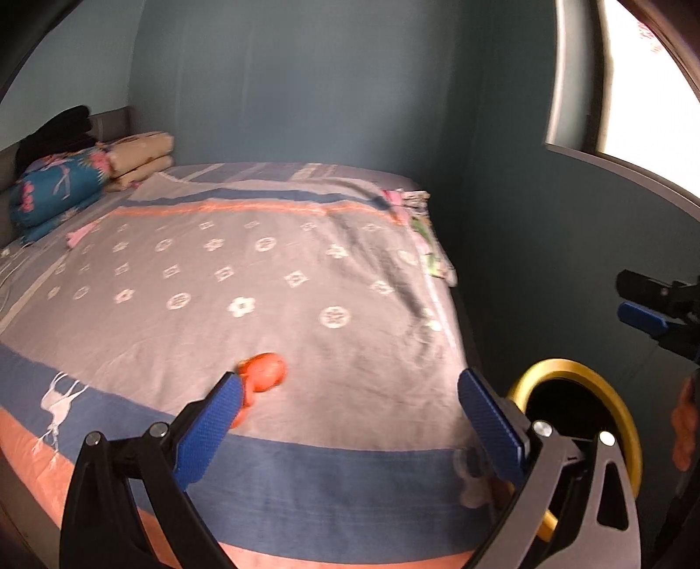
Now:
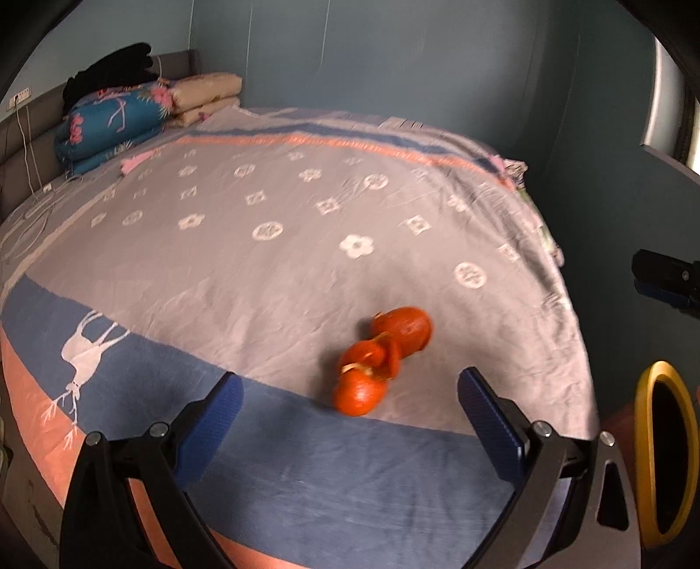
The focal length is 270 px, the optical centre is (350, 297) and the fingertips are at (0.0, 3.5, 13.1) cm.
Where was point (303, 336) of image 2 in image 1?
[196, 381]
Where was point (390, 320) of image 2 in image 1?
[248, 365]
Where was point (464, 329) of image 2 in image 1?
[320, 364]
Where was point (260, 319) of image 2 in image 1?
[170, 371]
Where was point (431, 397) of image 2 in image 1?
[283, 418]
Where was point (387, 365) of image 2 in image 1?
[245, 398]
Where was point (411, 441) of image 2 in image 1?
[267, 450]
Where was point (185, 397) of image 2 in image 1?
[125, 427]
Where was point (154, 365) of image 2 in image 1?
[105, 408]
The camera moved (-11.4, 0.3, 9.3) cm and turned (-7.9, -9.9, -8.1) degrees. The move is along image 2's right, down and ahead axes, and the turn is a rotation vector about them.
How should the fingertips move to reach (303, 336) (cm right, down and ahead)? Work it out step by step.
Match in image 1: (196, 381)
Lens distortion: too large to triangulate
Depth ≈ 25.7 cm
Right of the camera = (x - centre x) * depth / focal length = (303 - 350) * 25.7 / 270 = -4.5 cm
Down from the camera = (y - centre y) * depth / focal length = (336 - 297) * 25.7 / 270 = 3.7 cm
Offset = (right, down, depth) - fingertips = (-4.5, 3.7, 25.7) - (0.0, 3.5, 13.1) = (-4.5, 0.2, 12.6) cm
Between the fingers? no
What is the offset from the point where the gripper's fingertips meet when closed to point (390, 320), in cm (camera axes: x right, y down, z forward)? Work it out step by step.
Match in image 1: (248, 365)
Lens distortion: too large to triangulate
Depth ≈ 24.6 cm
Right of the camera = (x - centre x) * depth / focal length = (390 - 350) * 24.6 / 270 = 3.6 cm
Down from the camera = (y - centre y) * depth / focal length = (320 - 297) * 24.6 / 270 = 2.1 cm
Offset = (right, down, depth) - fingertips = (3.6, 2.1, 24.6) - (0.0, 3.5, 13.1) = (3.6, -1.4, 11.5) cm
Between the fingers? no
